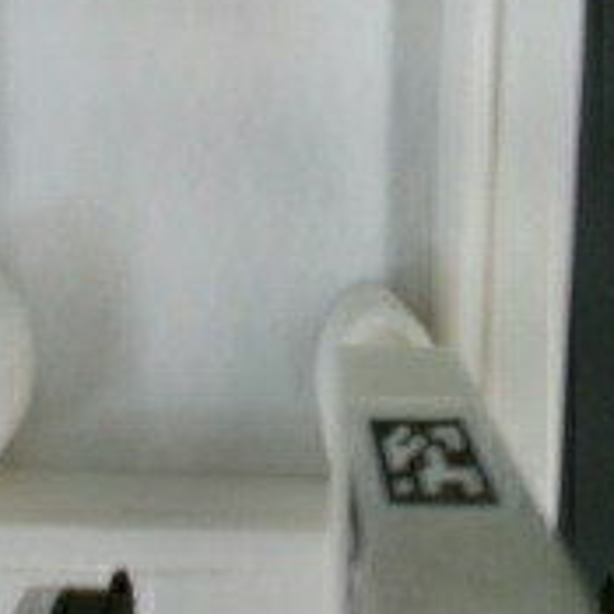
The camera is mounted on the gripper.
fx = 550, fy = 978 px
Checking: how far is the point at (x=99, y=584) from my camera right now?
5.8 inches
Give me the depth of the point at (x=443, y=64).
6.5 inches
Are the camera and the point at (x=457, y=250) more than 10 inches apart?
nope
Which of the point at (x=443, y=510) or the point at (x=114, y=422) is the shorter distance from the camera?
the point at (x=443, y=510)
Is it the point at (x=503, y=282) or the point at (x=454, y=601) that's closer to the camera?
the point at (x=454, y=601)
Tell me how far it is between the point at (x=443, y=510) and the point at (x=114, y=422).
4.3 inches
